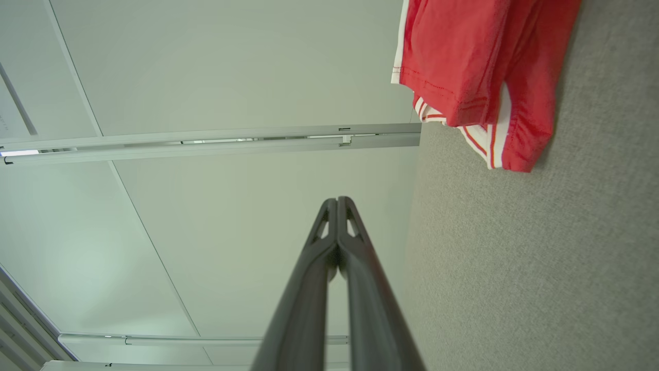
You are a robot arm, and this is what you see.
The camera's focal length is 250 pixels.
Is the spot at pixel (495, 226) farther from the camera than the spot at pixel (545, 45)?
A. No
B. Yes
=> B
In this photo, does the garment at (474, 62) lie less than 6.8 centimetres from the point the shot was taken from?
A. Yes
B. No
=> B
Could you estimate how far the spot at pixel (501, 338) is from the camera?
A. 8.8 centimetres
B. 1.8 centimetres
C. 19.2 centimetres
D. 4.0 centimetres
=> C
